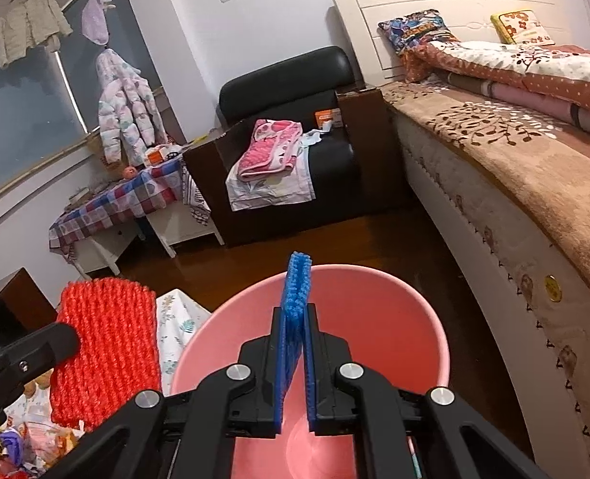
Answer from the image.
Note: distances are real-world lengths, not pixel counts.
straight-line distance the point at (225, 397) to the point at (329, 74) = 66.3 inches
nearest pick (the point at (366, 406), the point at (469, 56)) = the point at (366, 406)
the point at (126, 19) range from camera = 56.8 inches
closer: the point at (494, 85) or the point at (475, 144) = the point at (475, 144)
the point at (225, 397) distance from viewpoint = 2.6 inches
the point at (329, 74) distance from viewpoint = 56.8 inches
